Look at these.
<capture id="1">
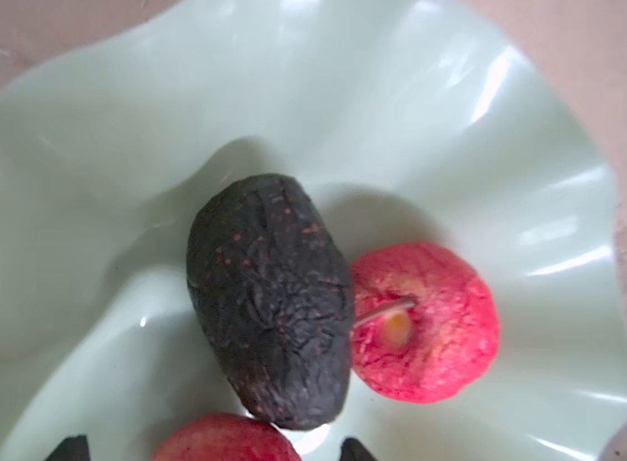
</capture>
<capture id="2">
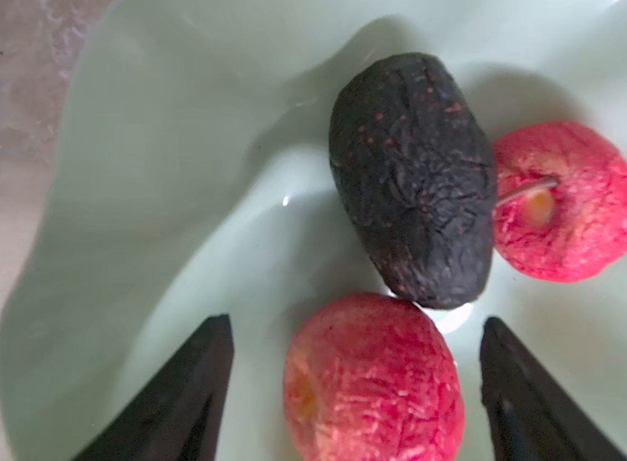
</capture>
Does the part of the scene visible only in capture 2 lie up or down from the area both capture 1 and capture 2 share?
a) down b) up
a
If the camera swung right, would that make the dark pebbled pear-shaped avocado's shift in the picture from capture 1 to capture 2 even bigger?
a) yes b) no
b
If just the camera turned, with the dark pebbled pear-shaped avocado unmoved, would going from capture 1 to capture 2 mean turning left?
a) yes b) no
a
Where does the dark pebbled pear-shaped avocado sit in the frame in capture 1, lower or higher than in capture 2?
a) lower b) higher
a
